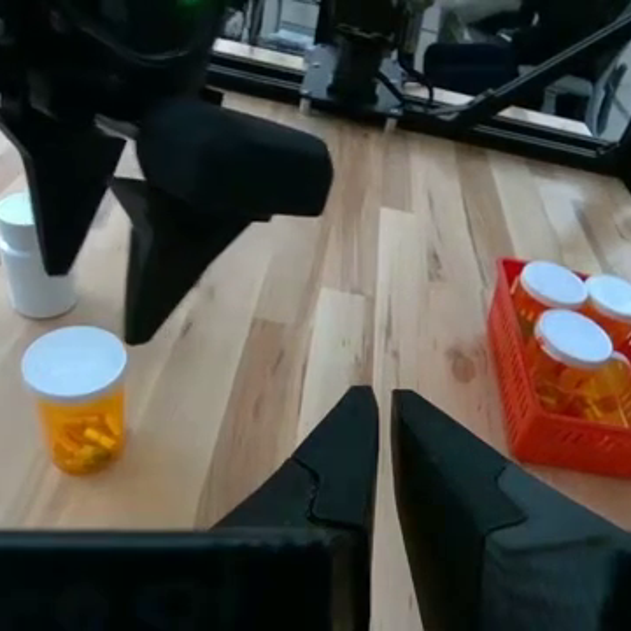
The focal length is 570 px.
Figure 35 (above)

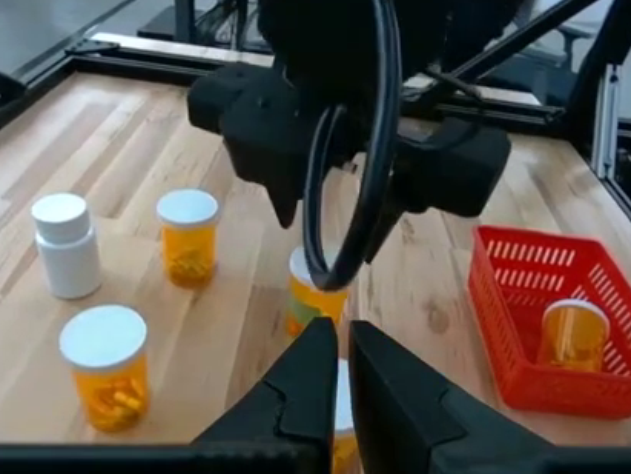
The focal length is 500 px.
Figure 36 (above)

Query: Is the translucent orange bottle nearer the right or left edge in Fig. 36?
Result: left
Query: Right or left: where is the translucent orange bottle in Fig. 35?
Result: left
